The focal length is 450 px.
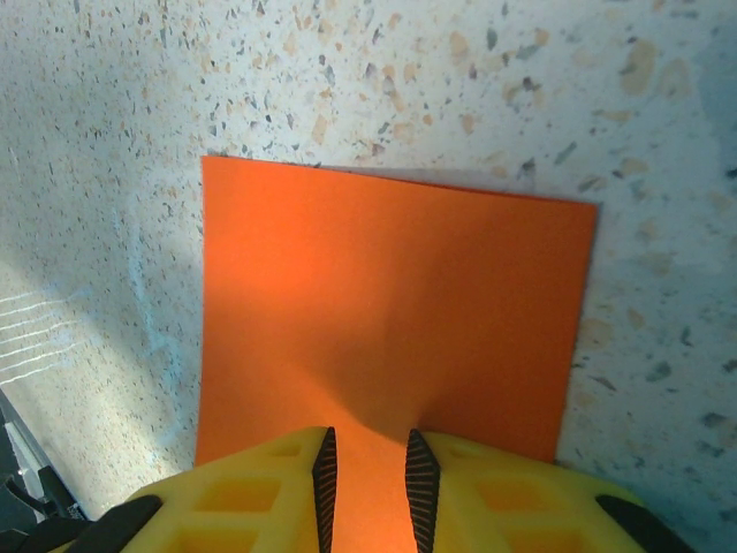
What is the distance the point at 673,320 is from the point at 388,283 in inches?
1.80

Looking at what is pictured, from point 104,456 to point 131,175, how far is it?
21.8 centimetres

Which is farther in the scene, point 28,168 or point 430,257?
point 28,168

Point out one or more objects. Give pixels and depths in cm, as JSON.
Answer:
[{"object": "sheet", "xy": [390, 287], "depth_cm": 8.6}]

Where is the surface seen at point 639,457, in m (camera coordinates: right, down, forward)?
(0.038, 0.025, 0.064)

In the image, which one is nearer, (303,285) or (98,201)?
(303,285)

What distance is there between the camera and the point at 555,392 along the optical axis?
69mm

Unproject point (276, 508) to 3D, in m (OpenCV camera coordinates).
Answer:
(-0.013, 0.031, 0.060)

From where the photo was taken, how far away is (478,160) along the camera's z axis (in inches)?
2.66

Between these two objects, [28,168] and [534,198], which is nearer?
[534,198]

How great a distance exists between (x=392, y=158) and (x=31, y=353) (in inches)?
15.48

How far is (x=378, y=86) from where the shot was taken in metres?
0.08

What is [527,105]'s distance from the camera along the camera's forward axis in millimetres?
61

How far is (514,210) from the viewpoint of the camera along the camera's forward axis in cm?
6.6

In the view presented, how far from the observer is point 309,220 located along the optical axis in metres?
0.10

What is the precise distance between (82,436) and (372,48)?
1.115 feet

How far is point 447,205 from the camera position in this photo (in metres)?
0.07

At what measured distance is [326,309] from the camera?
0.10 metres
